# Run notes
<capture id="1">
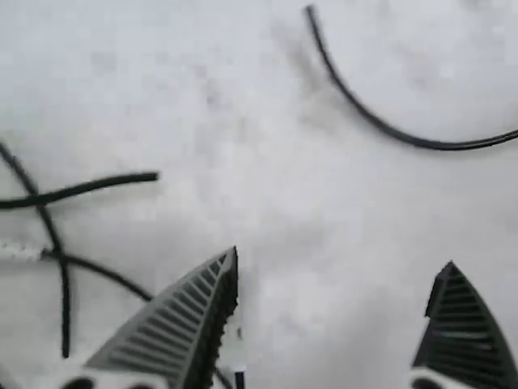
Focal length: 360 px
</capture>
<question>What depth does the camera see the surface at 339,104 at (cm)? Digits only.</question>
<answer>15.4</answer>
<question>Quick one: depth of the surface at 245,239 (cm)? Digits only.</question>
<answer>17.4</answer>
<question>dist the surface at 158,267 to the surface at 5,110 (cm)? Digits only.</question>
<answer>10.0</answer>
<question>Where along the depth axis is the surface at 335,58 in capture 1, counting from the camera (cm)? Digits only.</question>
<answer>14.9</answer>
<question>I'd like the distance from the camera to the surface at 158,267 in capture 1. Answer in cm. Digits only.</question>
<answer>18.2</answer>
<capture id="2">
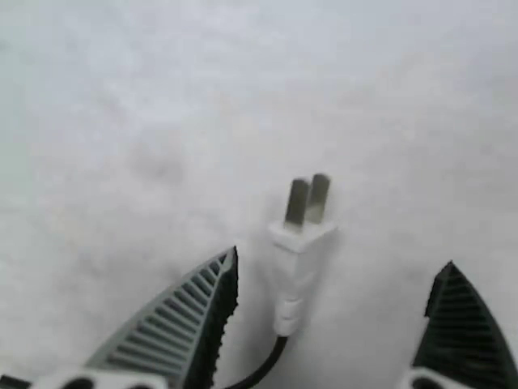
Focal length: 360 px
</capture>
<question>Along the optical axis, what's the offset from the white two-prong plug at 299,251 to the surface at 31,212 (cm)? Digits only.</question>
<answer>2.5</answer>
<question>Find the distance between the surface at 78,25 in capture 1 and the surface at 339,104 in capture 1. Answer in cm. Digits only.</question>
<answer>11.4</answer>
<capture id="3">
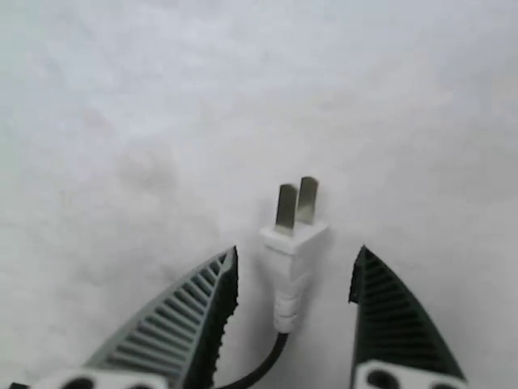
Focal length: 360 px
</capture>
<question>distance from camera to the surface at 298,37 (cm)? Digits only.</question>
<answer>12.8</answer>
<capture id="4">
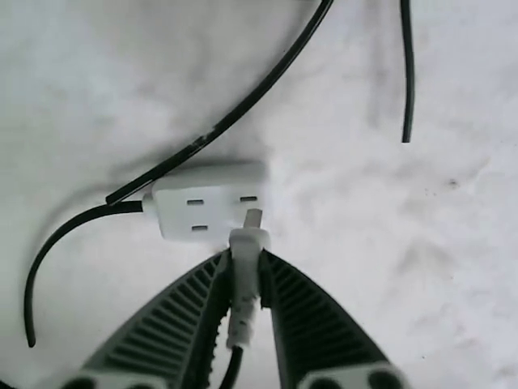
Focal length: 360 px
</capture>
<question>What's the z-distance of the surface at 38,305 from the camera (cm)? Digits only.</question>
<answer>19.8</answer>
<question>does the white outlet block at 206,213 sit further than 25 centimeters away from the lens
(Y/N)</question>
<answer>N</answer>
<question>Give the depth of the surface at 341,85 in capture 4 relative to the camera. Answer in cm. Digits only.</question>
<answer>15.6</answer>
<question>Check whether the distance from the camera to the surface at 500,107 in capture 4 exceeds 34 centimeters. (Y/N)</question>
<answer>N</answer>
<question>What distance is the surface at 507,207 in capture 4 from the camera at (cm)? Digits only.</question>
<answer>18.2</answer>
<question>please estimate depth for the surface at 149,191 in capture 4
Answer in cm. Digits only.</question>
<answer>17.4</answer>
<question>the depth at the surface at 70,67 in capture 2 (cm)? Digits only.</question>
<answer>13.9</answer>
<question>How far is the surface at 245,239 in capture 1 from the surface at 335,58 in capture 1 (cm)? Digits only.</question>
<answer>8.9</answer>
